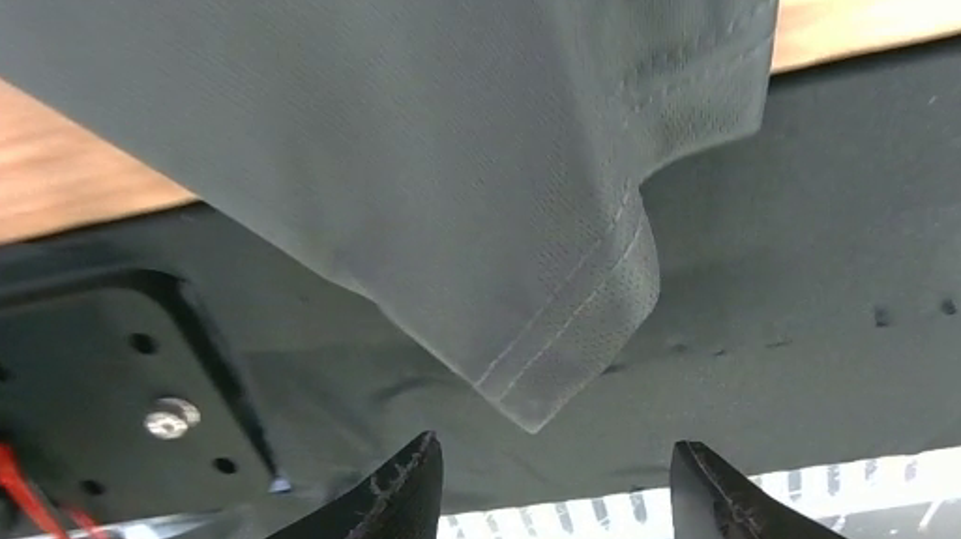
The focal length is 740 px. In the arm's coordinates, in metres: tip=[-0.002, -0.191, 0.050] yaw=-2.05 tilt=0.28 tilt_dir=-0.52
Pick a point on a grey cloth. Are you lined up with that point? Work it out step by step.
Grey cloth: pixel (435, 103)
Spot straight below the gripper: (559, 349)
Offset right in the picture ≈ -0.025 m
Offset up in the picture ≈ 0.059 m
Picture right, in the arm's axes = (cos(yaw), sin(yaw)) = (cos(-2.05), sin(-2.05)) = (-0.461, -0.887)
Picture up, in the arm's axes = (-sin(yaw), cos(yaw)) = (0.887, -0.461)
Move = offset right × picture right + offset up × picture up = -0.025 × (-0.461, -0.887) + 0.059 × (0.887, -0.461) = (0.064, -0.005) m
New position = tip + move = (-0.002, -0.191) + (0.064, -0.005) = (0.062, -0.196) m
Length of the move = √(0.064² + (-0.005)²) = 0.064 m
Lined up (within 0.02 m)? 0.064 ≥ 0.02, so no
